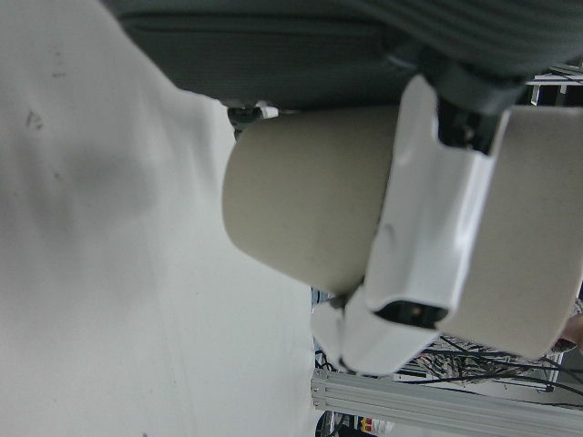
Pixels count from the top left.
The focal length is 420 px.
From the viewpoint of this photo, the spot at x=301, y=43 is 3.1 in away.
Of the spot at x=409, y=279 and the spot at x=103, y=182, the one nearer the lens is the spot at x=409, y=279.
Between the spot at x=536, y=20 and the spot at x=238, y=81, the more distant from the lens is the spot at x=238, y=81.
